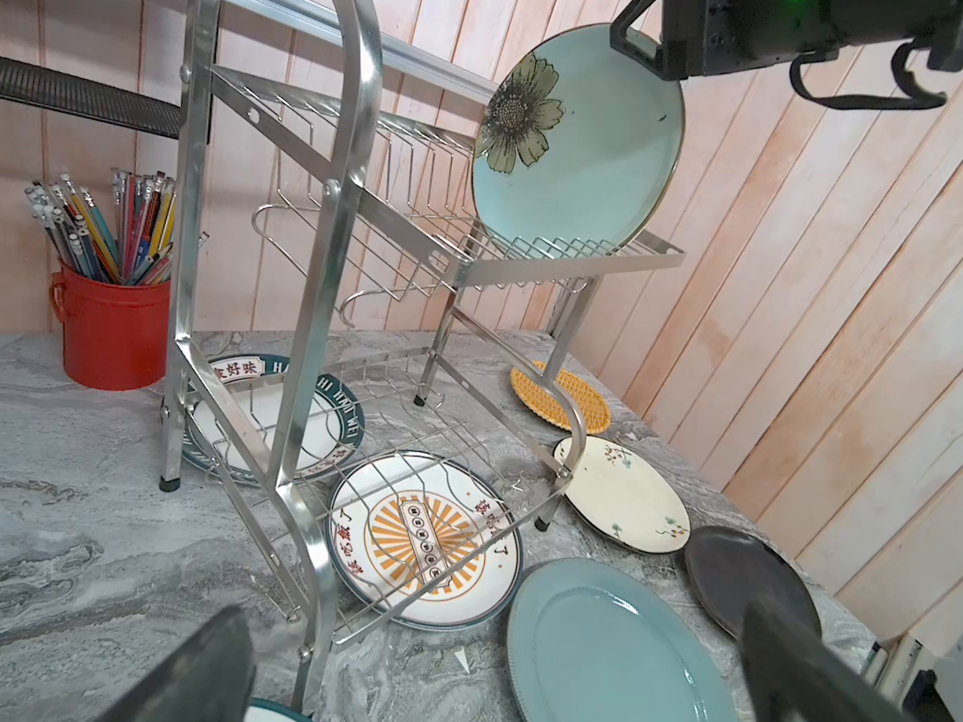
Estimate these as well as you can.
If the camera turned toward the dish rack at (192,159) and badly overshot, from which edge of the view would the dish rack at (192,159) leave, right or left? Right.
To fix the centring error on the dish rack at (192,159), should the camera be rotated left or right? Left.
